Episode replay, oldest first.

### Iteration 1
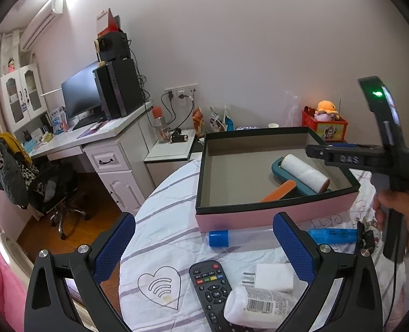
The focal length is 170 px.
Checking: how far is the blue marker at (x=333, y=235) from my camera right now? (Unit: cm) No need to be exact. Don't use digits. Seventeen centimetres
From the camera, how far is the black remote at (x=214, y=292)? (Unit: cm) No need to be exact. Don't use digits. Sixteen centimetres
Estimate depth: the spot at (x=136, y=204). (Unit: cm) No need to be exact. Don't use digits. One hundred six centimetres

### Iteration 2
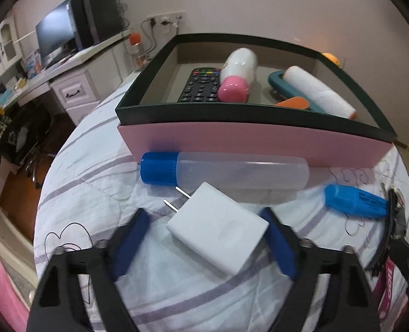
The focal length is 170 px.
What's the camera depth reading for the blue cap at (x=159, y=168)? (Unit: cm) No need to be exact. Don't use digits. Eleven centimetres
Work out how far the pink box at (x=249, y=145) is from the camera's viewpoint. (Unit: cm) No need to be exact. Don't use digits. Twelve centimetres
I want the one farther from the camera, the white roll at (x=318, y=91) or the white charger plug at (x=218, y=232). The white roll
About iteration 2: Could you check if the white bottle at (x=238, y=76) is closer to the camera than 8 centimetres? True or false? False
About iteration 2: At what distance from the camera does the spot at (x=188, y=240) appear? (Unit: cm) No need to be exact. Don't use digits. Nine centimetres

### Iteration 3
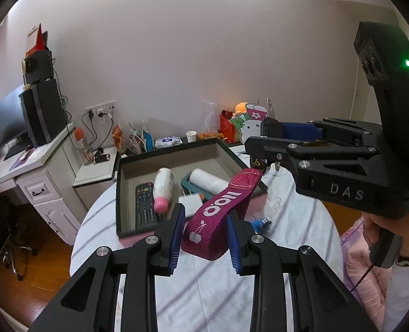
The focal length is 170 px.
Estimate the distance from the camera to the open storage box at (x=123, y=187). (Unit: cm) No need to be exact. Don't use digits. Thirty-five centimetres
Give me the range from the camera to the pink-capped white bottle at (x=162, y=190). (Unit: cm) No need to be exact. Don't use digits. Thirty-two centimetres
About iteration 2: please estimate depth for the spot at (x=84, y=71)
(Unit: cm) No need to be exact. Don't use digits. Fifty centimetres
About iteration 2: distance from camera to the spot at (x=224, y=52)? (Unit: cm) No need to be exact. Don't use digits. Twenty-four centimetres

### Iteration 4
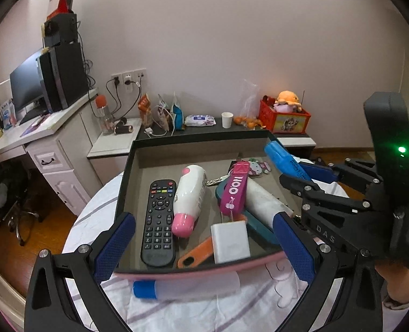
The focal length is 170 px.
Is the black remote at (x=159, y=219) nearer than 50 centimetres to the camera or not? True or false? True
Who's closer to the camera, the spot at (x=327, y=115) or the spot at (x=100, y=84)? The spot at (x=100, y=84)
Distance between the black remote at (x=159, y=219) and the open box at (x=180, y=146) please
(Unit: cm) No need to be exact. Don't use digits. Fifteen centimetres
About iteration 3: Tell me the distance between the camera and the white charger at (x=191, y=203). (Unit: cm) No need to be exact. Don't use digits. Twenty-eight centimetres
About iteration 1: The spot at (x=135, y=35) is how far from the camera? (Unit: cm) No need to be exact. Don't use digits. Eighty-five centimetres
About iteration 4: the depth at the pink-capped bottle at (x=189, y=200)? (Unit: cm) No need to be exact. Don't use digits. Twenty-one centimetres
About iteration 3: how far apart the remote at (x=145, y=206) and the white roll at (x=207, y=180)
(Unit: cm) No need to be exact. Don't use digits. Fourteen centimetres
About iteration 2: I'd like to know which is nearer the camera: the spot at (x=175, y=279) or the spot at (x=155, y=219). The spot at (x=175, y=279)
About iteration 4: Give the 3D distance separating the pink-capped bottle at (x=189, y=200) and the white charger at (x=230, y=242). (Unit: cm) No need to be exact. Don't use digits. Eight centimetres
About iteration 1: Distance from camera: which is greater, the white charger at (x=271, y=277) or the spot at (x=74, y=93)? The spot at (x=74, y=93)
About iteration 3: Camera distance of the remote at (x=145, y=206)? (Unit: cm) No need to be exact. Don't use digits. Thirty-one centimetres
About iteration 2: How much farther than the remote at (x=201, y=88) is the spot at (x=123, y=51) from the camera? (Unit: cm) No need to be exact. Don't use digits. Fifty-seven centimetres
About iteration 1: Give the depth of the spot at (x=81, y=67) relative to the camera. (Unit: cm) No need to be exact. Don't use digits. Ninety-eight centimetres
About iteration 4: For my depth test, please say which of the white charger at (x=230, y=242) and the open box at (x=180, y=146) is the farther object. The open box
